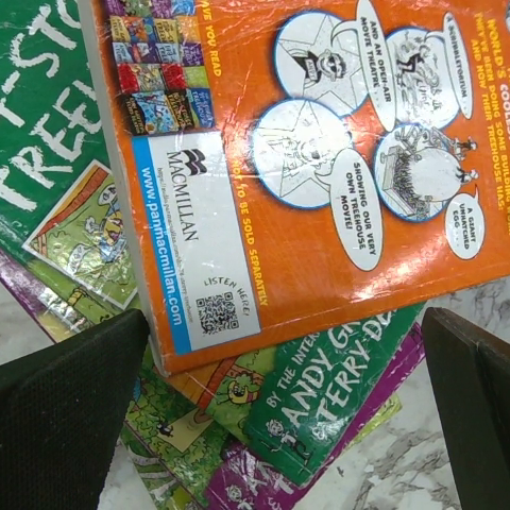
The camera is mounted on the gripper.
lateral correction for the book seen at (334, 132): right
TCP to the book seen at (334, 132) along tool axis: 2.4 in
